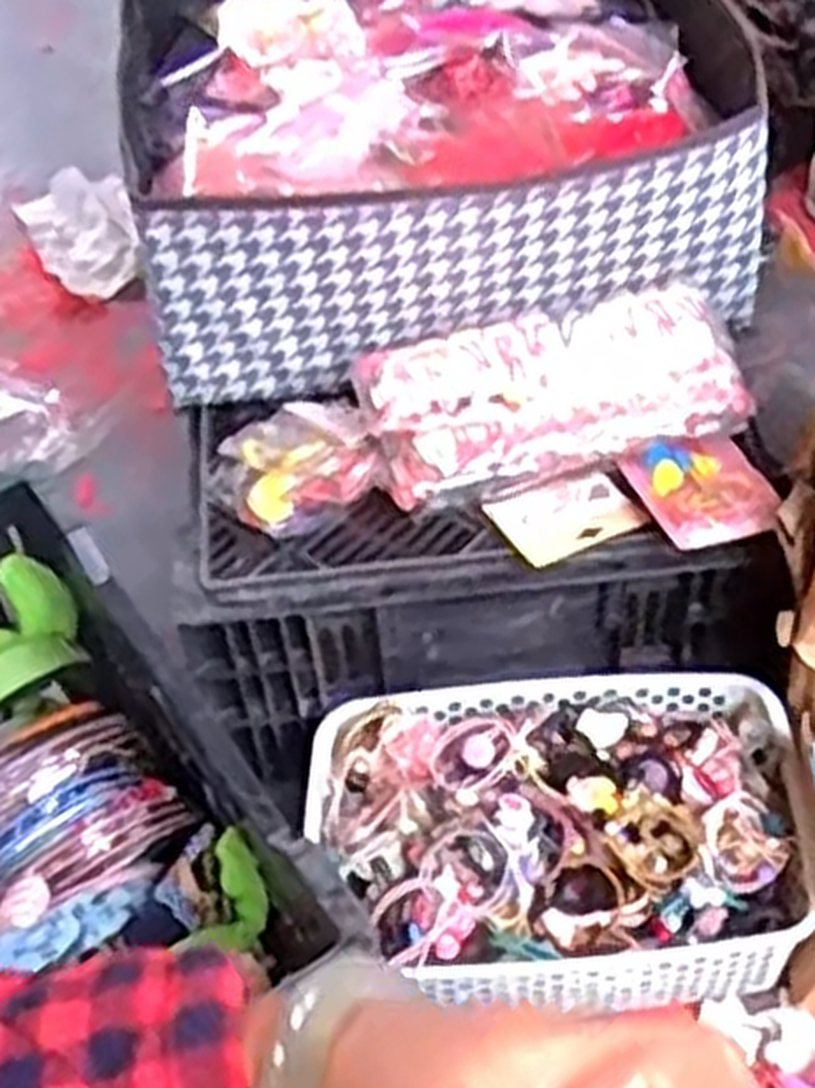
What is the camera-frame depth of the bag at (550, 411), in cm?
86.4
